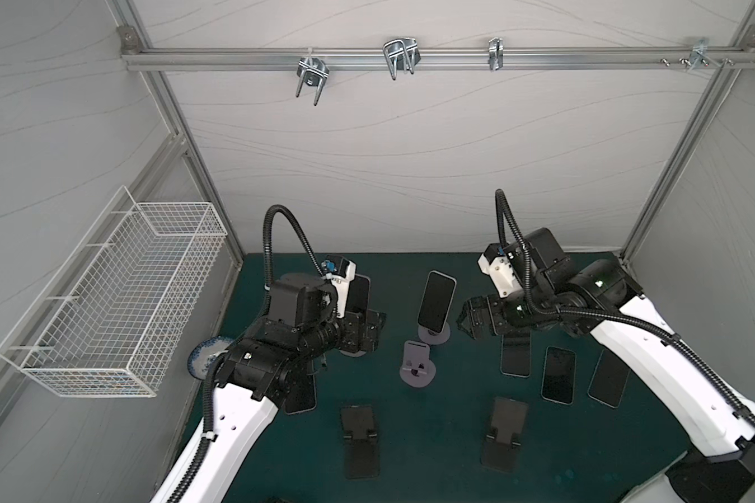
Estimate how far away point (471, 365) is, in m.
1.000
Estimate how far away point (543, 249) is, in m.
0.535
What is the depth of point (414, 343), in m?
0.913
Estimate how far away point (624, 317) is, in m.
0.450
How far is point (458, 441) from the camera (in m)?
0.896
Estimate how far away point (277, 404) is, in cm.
49.1
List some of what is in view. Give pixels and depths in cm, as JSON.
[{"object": "back right tilted phone", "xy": [557, 384], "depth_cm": 95.6}]
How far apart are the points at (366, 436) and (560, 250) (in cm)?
54.6
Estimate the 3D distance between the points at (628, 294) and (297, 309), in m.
0.401
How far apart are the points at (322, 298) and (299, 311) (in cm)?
4.1
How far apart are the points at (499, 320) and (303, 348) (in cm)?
29.4
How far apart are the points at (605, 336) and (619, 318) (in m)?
0.041
